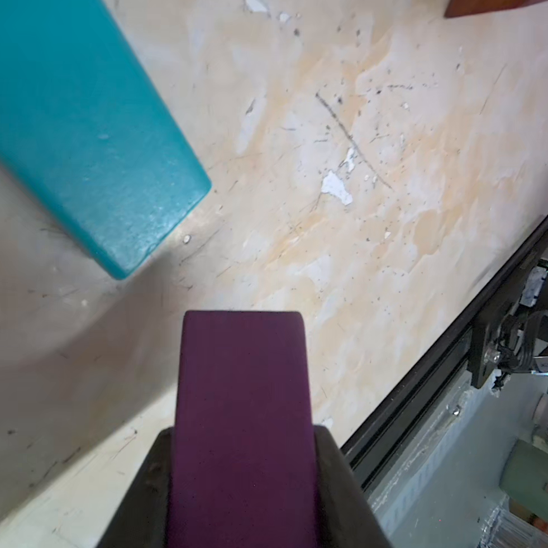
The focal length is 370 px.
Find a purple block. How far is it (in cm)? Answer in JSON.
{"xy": [241, 530], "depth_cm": 6.9}
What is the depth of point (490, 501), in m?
0.550
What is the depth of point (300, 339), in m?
0.087
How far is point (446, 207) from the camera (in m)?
0.210
